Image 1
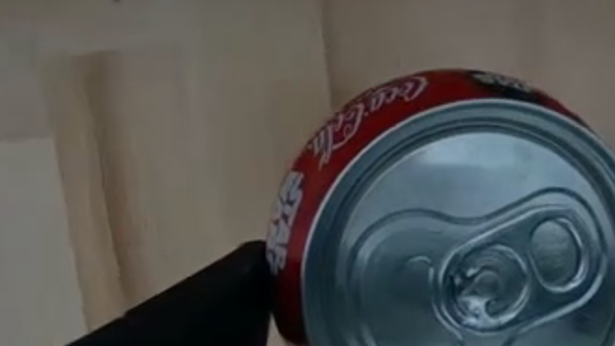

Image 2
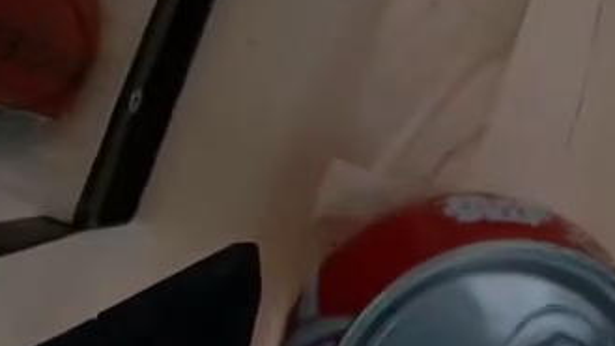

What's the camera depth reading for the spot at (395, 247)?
Around 10 cm
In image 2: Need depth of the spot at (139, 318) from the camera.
Around 8 cm
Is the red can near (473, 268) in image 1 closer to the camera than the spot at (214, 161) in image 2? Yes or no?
Yes
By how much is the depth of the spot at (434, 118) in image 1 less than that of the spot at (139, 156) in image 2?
12 cm
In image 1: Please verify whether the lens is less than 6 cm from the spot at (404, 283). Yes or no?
No
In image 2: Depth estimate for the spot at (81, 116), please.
Around 21 cm
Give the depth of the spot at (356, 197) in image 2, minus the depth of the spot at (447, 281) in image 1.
12 cm
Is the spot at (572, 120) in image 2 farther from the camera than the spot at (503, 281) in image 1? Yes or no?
Yes
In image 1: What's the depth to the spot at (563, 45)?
Around 20 cm
